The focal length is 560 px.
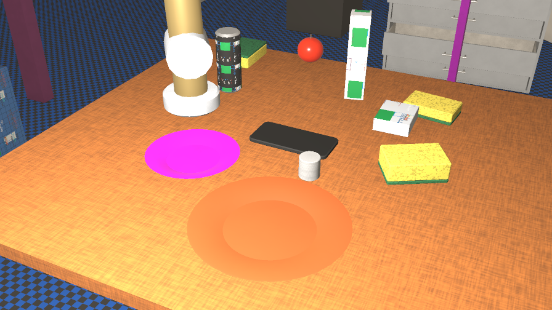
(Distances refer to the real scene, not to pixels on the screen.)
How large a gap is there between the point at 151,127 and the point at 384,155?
45.6 cm

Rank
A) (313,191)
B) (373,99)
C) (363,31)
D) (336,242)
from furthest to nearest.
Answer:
(373,99) → (363,31) → (313,191) → (336,242)

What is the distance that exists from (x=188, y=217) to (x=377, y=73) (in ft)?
2.174

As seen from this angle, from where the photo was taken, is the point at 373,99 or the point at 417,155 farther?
the point at 373,99

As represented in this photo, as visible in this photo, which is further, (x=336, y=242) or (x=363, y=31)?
(x=363, y=31)

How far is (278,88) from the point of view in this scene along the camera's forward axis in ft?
4.132

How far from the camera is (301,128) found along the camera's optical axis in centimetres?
110.3

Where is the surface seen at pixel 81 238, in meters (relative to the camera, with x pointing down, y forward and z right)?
(0.122, 0.821, -0.283)

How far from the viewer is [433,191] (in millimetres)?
926

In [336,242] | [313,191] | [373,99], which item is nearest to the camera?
[336,242]

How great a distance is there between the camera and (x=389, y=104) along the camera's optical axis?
1.137 metres

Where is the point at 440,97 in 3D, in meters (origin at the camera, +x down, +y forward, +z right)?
(-0.119, 1.165, 0.339)

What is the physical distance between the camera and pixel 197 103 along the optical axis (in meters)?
1.124

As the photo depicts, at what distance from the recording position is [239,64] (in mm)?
1214

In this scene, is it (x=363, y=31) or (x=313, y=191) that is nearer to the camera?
(x=313, y=191)

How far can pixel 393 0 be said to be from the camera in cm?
282.5

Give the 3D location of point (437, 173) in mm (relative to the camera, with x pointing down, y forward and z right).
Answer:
(30, 935, 268)

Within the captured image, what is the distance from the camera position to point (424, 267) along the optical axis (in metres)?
0.775

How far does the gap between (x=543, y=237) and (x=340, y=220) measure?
29.6 cm

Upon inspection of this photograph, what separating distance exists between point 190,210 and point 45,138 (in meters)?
0.373

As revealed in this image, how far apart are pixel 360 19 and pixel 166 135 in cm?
44.4

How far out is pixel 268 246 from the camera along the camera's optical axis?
802 mm

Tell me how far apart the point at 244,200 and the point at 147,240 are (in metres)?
0.164
